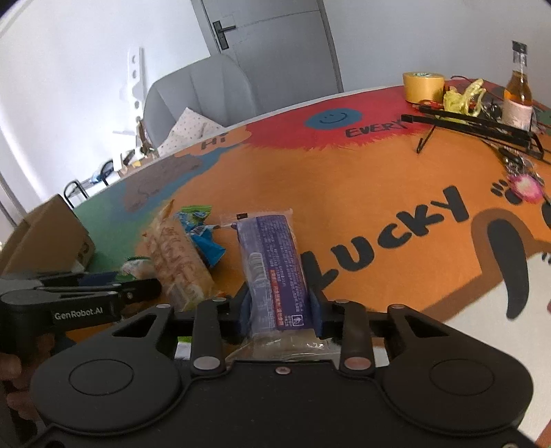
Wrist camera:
**So if the long purple snack pack located at (280, 305) were to go to where the yellow tape roll located at (422, 86) is, what's that move in the camera's left/right, up/down and forward/back?**
right by 23.8cm, up by 27.9cm and forward by 22.0cm

**Is the long purple snack pack more than 5cm wide? Answer yes or no.**
no

